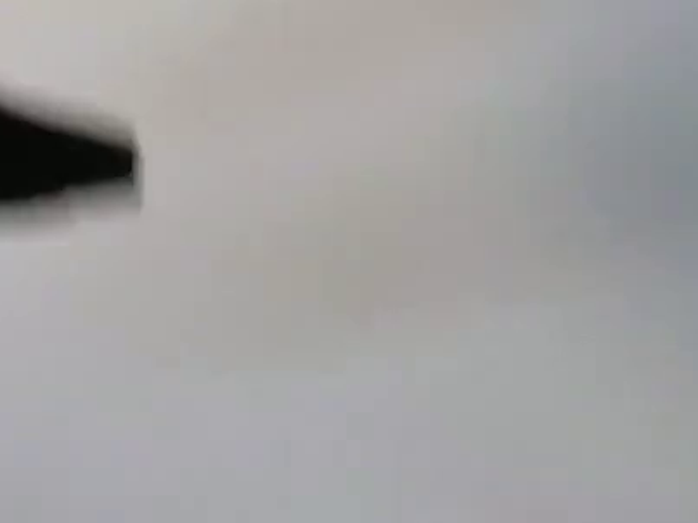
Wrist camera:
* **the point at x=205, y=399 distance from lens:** 72.9 centimetres
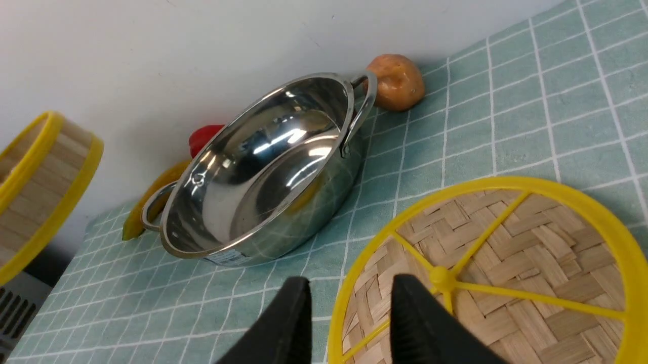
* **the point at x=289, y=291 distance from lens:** 10.5 centimetres
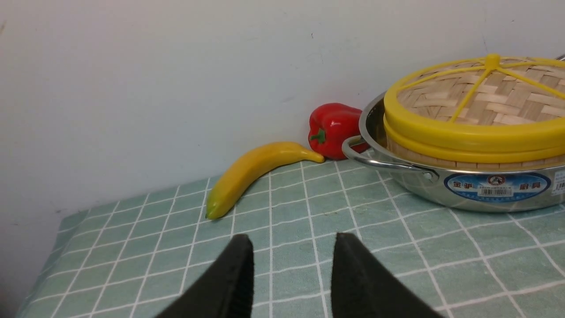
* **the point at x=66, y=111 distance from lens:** 55.0 centimetres
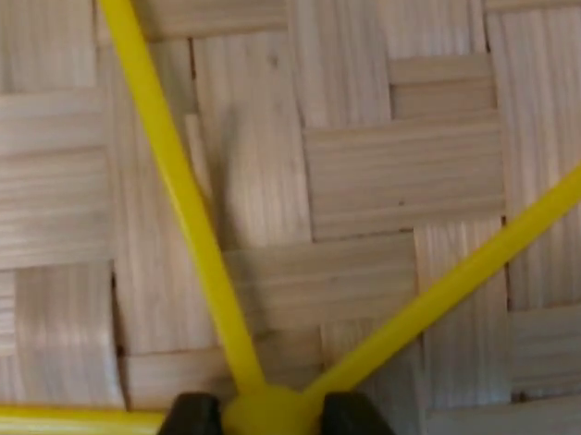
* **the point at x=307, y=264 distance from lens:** 11.6 centimetres
